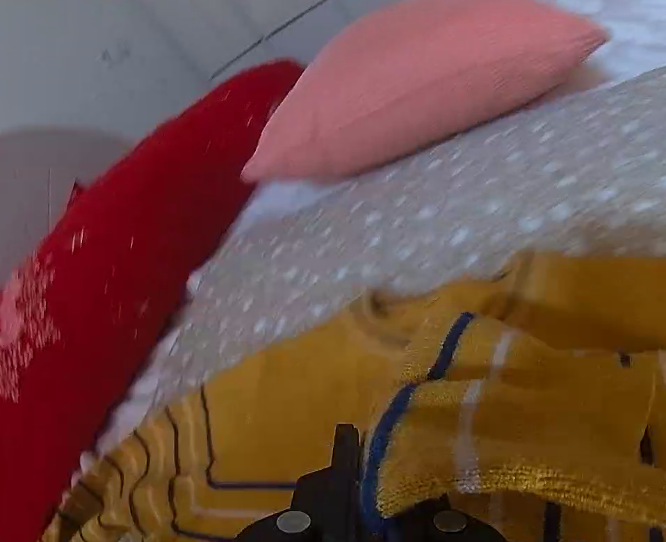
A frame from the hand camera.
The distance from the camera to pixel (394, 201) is 44cm.
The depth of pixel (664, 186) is 25cm.
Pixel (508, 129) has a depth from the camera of 42cm.
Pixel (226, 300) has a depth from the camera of 51cm.
